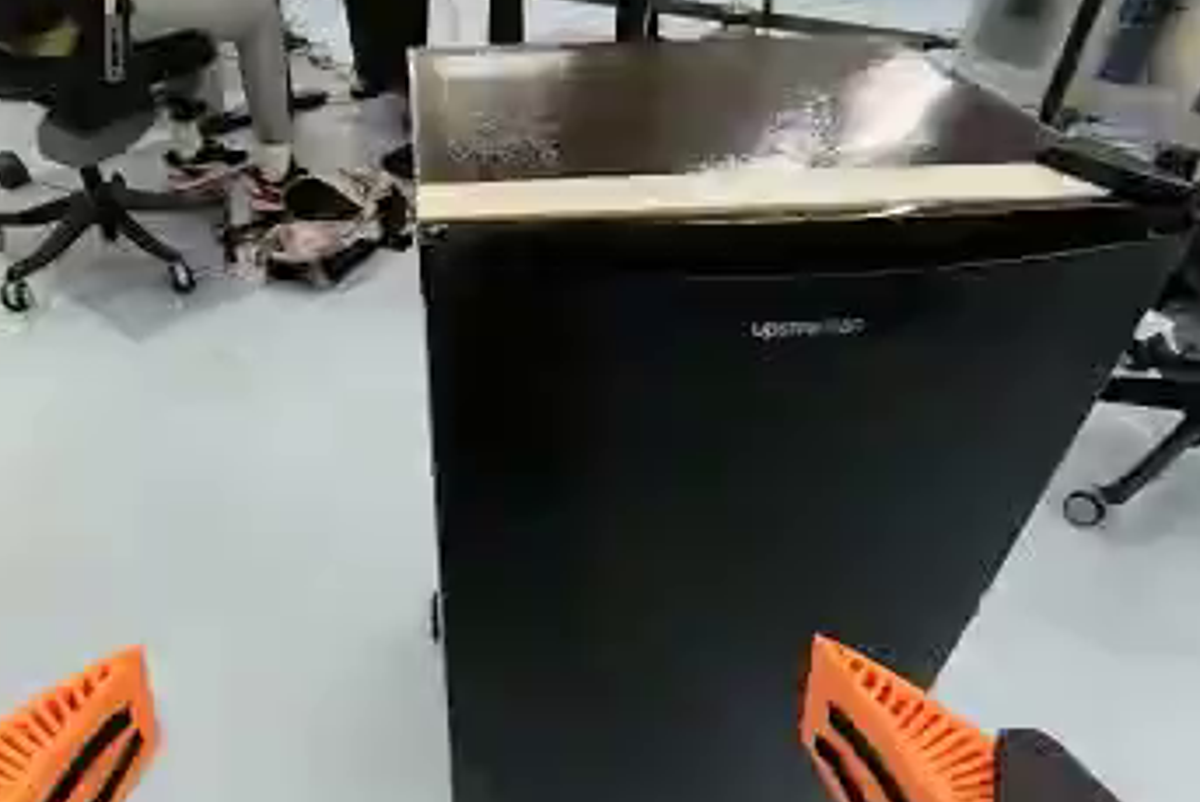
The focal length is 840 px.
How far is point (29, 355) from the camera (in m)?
1.887
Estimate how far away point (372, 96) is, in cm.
341.4
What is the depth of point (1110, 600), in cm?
128.6
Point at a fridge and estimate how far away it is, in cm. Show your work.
Pixel: (746, 534)
Edge pixels: (433, 468), (1069, 444)
Size in the image = √((1069 − 433)² + (468 − 444)²) = 636 px
Actual size ≈ 45.2 cm
Depth = focal length × actual size / size in the image = 840 × 45.2 / 636 = 59.7 cm
